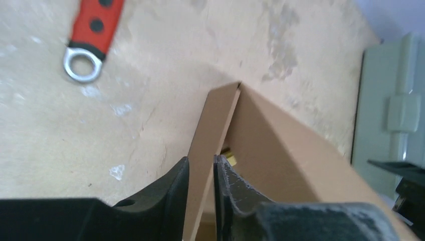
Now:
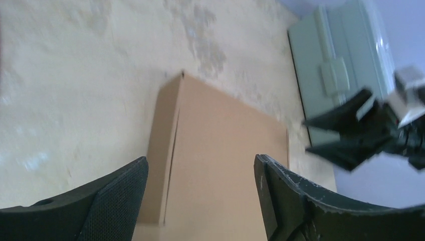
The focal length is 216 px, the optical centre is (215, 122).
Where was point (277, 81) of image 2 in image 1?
[337, 100]
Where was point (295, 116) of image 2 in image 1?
[343, 140]
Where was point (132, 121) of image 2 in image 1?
[201, 98]
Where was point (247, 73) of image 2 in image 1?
[312, 83]
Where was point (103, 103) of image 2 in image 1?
[184, 75]
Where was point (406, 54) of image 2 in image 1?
out of view
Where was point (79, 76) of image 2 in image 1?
[172, 45]
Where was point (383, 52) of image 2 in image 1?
out of view
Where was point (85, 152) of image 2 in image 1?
[159, 113]
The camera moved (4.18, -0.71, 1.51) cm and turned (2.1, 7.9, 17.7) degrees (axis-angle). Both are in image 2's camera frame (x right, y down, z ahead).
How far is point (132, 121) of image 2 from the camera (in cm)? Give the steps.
Match in image 1: (201, 98)
Lens distortion: small
Without the rotation = (201, 98) rotated by (-2.1, -7.9, -17.7) degrees = (166, 116)
Disparity in x = 166 - 132 = 34 px
Pixels from centre = 166 - 215 = -49 px
Depth = (focal length * move right - pixels from centre * move ahead) / disparity = (216 * 4.18 - (-49) * 1.51) / 34 = (902.88 - (-73.99)) / 34 = 976.87 / 34 = 28.7 cm
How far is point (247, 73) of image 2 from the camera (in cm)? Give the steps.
Match in image 1: (312, 83)
Lens distortion: small
Without the rotation = (312, 83) rotated by (-2.1, -7.9, -17.7) degrees = (264, 71)
Disparity in x = 264 - 247 = 17 px
Pixels from centre = 264 - 215 = 49 px
Depth = (focal length * move right - pixels from centre * move ahead) / disparity = (216 * 4.18 - 49 * 1.51) / 17 = (902.88 - 73.99) / 17 = 828.89 / 17 = 48.8 cm
